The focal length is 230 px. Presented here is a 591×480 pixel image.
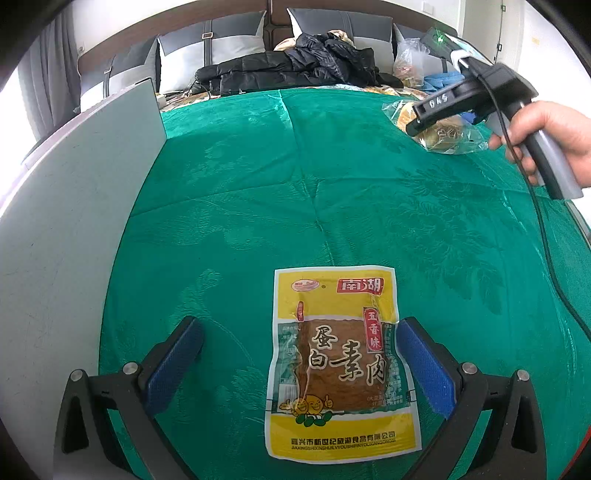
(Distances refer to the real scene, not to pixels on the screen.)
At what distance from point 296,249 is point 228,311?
5.5 cm

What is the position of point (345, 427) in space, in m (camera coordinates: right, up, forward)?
(0.022, -0.079, 0.080)

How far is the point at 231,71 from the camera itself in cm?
62.7

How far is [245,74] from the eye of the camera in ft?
2.049

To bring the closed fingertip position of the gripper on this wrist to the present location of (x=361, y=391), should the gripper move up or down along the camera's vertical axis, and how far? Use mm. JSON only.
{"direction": "down", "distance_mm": 30}

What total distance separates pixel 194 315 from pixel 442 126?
1.008 ft

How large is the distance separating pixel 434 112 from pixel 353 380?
24.0 centimetres

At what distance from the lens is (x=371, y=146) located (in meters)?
0.221

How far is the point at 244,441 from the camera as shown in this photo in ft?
0.252

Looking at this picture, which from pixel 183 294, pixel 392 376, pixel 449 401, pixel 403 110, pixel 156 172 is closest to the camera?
pixel 449 401

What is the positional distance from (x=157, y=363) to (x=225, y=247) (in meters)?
0.088

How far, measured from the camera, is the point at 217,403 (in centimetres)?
8.7

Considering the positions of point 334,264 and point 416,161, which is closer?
point 334,264

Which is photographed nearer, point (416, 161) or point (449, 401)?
point (449, 401)

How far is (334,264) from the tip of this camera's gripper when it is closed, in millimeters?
36

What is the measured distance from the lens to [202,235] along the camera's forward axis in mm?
148

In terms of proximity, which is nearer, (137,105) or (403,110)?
(137,105)

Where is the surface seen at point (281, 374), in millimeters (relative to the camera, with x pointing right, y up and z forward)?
(-8, -57, 97)

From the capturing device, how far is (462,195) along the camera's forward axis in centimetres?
17.7

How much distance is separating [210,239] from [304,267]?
6.6 centimetres

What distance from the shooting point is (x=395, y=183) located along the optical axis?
181 millimetres

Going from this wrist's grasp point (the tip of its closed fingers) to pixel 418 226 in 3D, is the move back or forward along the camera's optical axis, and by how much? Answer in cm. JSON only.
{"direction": "forward", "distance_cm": 2.1}

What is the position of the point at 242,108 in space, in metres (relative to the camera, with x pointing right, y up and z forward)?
(-0.090, 0.236, 0.305)

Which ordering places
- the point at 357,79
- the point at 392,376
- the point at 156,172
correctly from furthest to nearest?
the point at 357,79 → the point at 156,172 → the point at 392,376

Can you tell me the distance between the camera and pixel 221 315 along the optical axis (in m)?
0.115

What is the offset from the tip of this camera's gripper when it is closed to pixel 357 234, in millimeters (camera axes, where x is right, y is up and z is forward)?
(39, 48, 16)

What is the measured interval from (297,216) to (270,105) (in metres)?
0.263
